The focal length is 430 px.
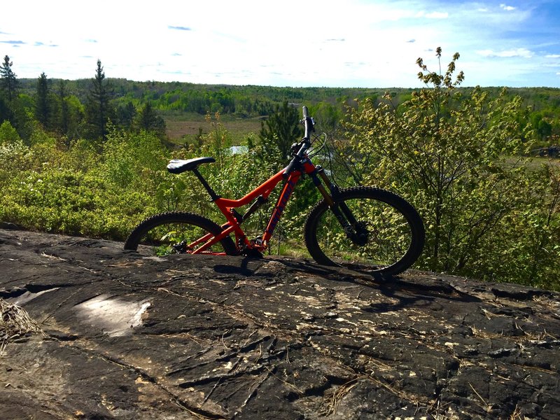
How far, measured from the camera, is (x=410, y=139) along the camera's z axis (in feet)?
27.3

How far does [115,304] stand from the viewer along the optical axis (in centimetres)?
321

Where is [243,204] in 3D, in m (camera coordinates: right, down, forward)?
(-0.36, -0.06, 4.33)

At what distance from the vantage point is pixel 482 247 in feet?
28.7

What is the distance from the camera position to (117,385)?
2379 millimetres

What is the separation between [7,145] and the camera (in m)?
19.5

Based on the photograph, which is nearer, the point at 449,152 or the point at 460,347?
the point at 460,347

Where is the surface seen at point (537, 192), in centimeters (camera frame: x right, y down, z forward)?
(527, -36, 876)

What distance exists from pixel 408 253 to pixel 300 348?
179cm

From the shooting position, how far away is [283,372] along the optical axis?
2.51 meters

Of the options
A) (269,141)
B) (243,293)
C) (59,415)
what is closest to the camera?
(59,415)

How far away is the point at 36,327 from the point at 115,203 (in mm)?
7747

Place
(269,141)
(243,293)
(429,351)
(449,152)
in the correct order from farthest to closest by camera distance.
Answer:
1. (269,141)
2. (449,152)
3. (243,293)
4. (429,351)

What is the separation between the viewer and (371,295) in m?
3.52

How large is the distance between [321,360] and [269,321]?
0.53 meters

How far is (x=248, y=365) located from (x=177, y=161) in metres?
2.41

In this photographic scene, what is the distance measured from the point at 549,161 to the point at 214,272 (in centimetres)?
889

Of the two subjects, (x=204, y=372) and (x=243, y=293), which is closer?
(x=204, y=372)

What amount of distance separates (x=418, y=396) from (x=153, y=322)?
1777mm

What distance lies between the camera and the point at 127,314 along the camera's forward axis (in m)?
3.09

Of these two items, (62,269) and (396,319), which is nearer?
(396,319)

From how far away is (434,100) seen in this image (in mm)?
8031

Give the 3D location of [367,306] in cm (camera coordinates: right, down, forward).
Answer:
(67, 75, 330)
